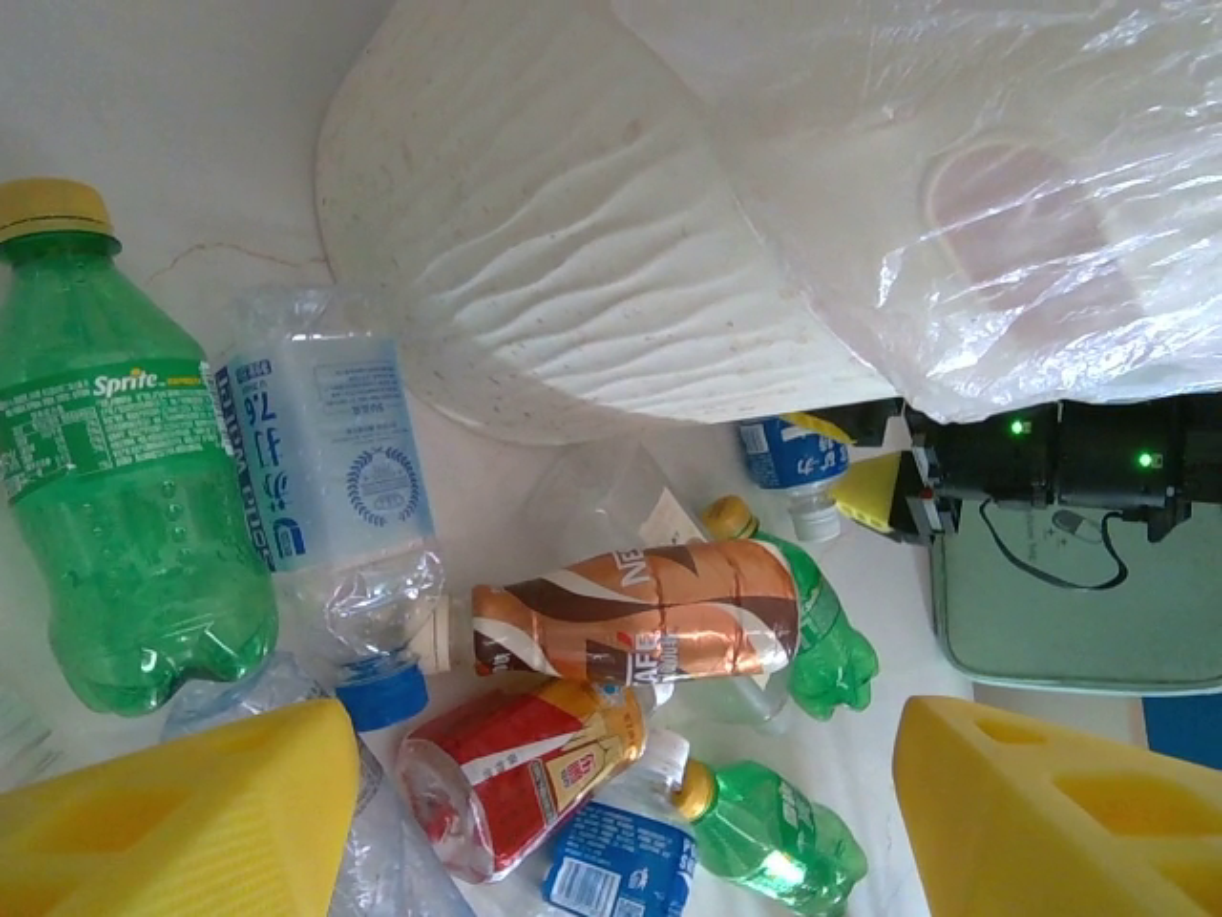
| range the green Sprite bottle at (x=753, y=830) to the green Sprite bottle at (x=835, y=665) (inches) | 5 |
